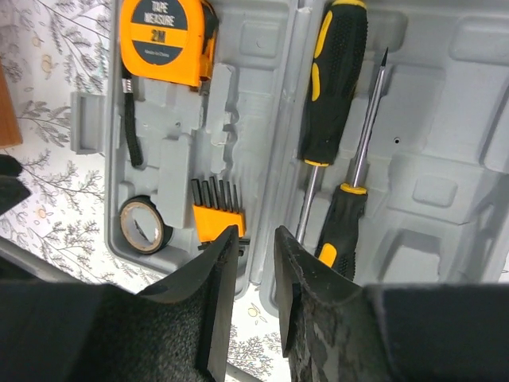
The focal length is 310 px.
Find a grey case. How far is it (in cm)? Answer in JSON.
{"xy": [435, 222], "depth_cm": 17.0}
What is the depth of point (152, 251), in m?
0.233
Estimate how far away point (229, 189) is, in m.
0.208
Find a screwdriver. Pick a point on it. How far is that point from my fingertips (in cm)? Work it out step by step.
Where the fingertips would meet: pixel (255, 233), depth ≈ 14.9 cm
Screwdriver: pixel (338, 56), depth ≈ 15.4 cm
Forward = object depth - fingertip depth = 15.4 - 14.9 = 0.5 cm
Right of the fingertips ≈ 4.1 cm
Down from the fingertips ≈ -8.8 cm
Total distance = √(forward² + right² + down²) = √(0.5² + 4.1² + (-8.8)²) = 9.7 cm
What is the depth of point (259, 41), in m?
0.183
